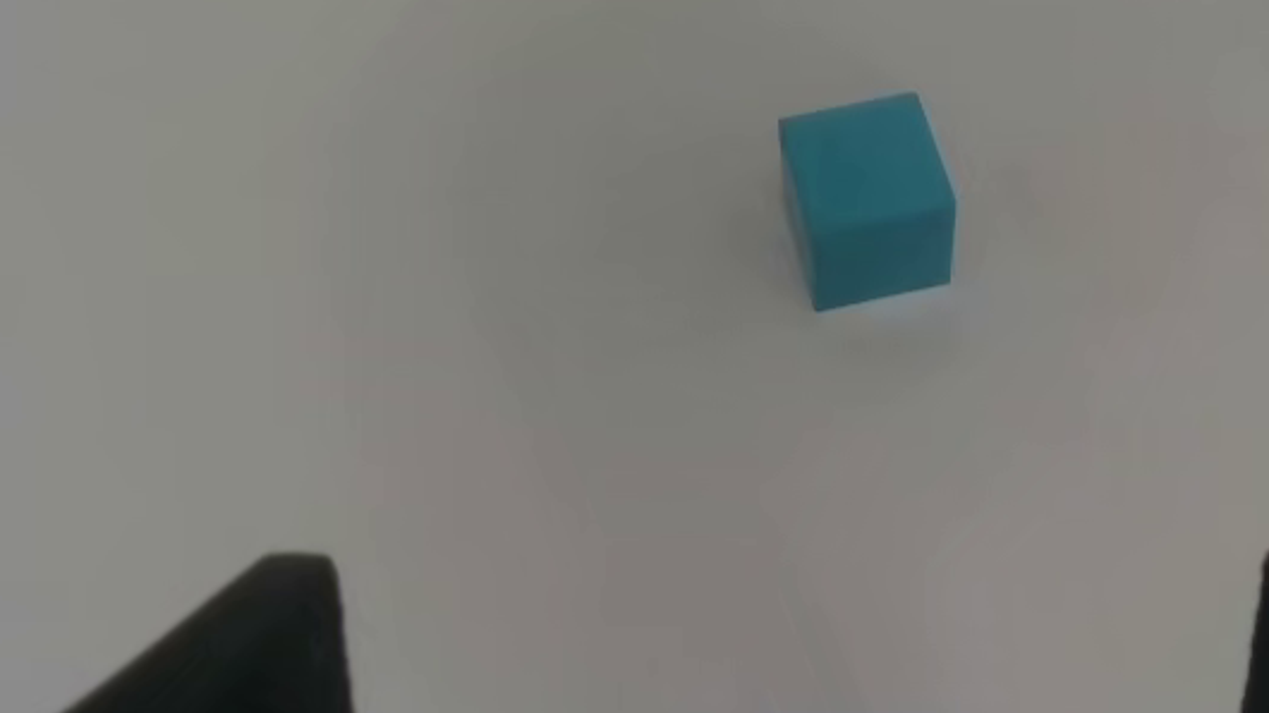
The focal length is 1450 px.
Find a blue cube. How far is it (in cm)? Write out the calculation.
Pixel: (867, 187)
Edge pixels: (850, 106), (890, 293)
Size in the image = sqrt((890 - 850)^2 + (293 - 106)^2) = 191 px
Physical size ≈ 5.4 cm
Depth = focal length * physical size / size in the image = 1450 * 5.4 / 191 = 41.0 cm
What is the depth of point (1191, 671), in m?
0.347
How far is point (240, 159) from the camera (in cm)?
45.8
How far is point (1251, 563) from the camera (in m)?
0.362
